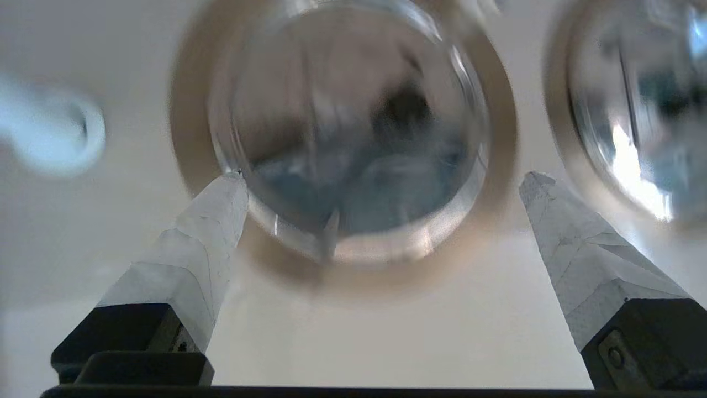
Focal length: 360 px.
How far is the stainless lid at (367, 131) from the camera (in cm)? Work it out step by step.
True span ≈ 25.3 cm
Edge pixels: (211, 131), (489, 131)
Apparent span = 489 − 211 = 278 px
Distance from the camera = focal length × true span / apparent span = 360 × 25.3 / 278 = 32.8 cm
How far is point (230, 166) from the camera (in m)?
0.285
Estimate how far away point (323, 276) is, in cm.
29.1
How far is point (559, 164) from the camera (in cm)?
36.4
